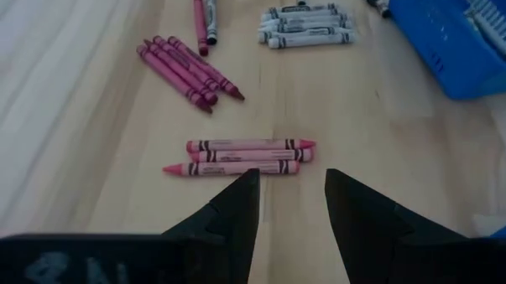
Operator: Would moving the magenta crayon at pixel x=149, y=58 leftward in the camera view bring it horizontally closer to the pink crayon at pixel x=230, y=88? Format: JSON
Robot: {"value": "no"}
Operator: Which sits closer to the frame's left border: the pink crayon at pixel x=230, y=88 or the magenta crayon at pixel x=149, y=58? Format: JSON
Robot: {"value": "the magenta crayon"}
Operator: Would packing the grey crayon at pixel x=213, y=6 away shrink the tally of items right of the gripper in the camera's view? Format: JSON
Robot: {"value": "no"}
